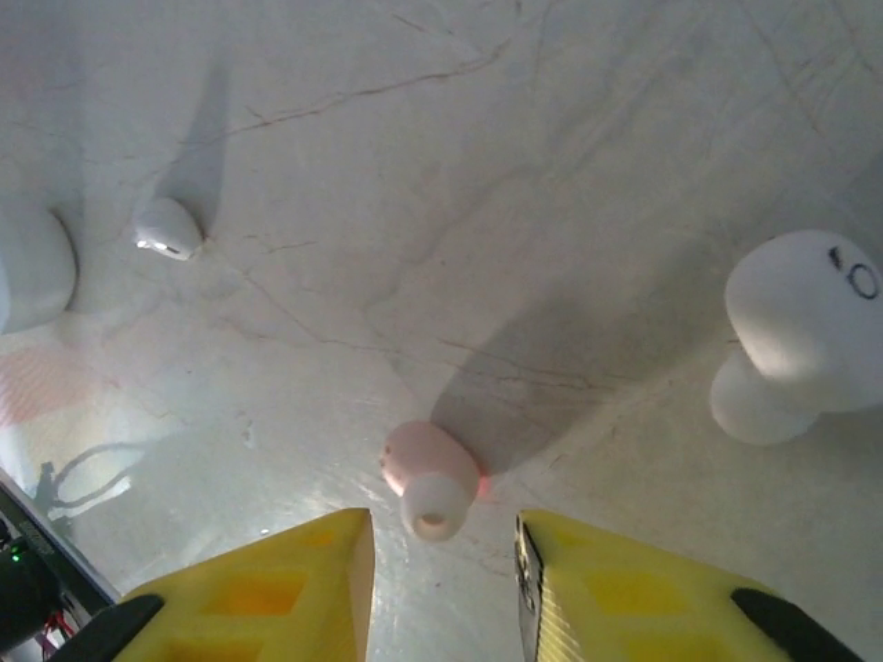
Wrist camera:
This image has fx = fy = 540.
In standard image pixel coordinates, would the check x(the stemmed white earbud located at (807,324)) > x(the small white earbud located at (167,228)) pass? Answer: Yes.
Going sideways from the right border of the picture to the small white earbud located at (167,228), would the path cross the loose pink earbud located at (432,483)'s horizontal position? Answer: Yes.
With +z pointing forward from the camera, does the stemmed white earbud located at (807,324) have the greater z coordinate compared with the small white earbud located at (167,228)? Answer: No.
If the loose pink earbud located at (432,483) were picked up and set down right beside the small white earbud located at (167,228), would it have moved mostly toward the camera or away from the camera? Answer: Away from the camera.
Suppose the picture is reflected across a vertical line. Would the stemmed white earbud located at (807,324) then sit to the left or right of the loose pink earbud located at (432,483)? Answer: Left.
